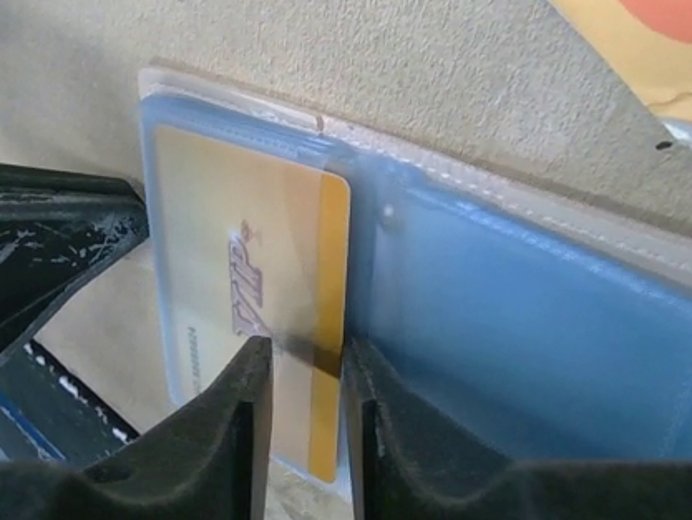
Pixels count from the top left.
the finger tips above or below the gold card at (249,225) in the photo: below
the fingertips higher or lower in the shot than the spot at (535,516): higher
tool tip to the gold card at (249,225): 3cm
